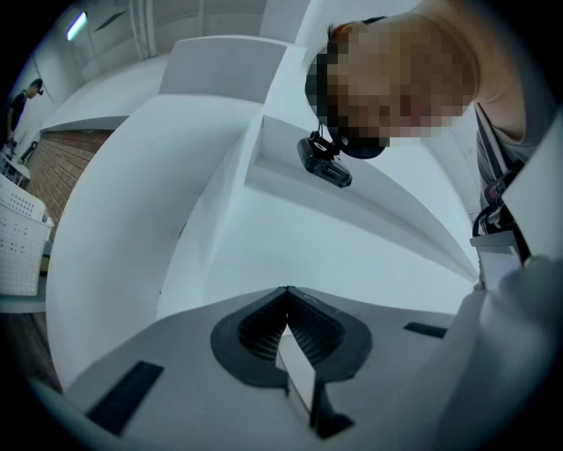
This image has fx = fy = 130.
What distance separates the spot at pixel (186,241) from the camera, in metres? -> I'd estimate 0.162 metres.
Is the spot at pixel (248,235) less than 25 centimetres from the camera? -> No
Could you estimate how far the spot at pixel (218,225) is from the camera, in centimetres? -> 27.9 centimetres or so.
